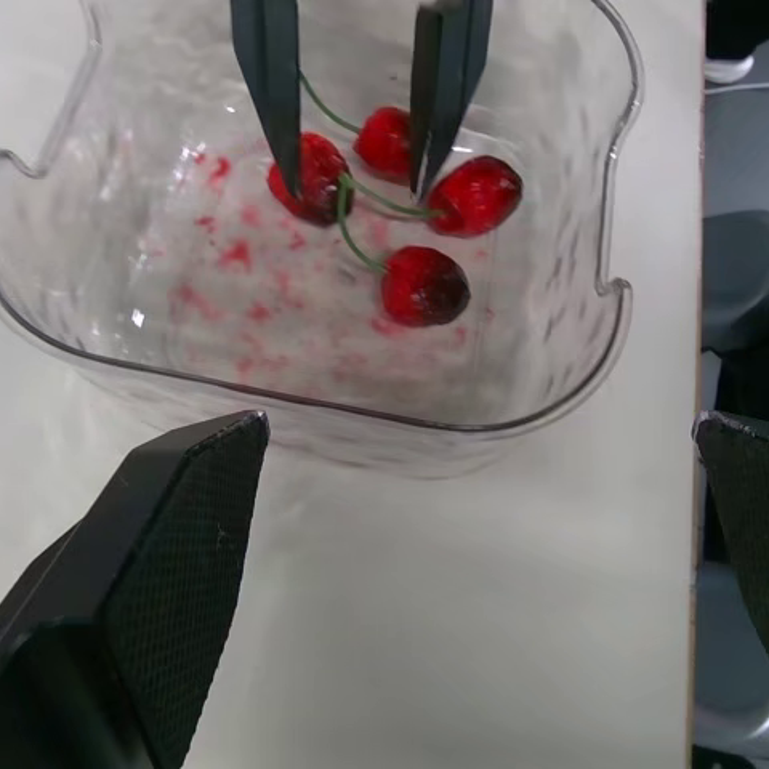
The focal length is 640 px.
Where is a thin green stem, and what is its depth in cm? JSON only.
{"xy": [350, 127], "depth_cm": 24.4}
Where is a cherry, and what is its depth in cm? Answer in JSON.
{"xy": [478, 196], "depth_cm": 22.2}
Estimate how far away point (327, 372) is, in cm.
21.1
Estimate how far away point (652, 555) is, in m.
0.205
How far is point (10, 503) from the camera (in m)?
0.182
